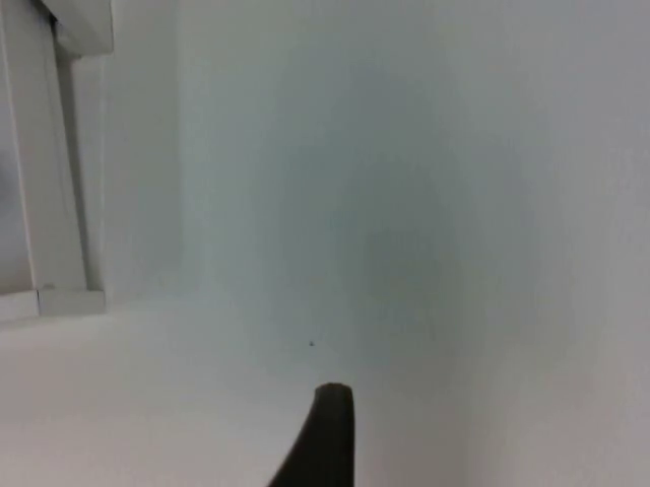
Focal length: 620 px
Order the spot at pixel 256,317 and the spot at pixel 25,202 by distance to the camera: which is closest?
the spot at pixel 25,202
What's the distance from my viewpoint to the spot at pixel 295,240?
around 0.339 metres
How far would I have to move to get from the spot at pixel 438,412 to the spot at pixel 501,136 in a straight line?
around 0.154 metres
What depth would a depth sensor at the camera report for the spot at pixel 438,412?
around 0.319 metres
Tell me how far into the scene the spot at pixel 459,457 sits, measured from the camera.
around 0.314 metres
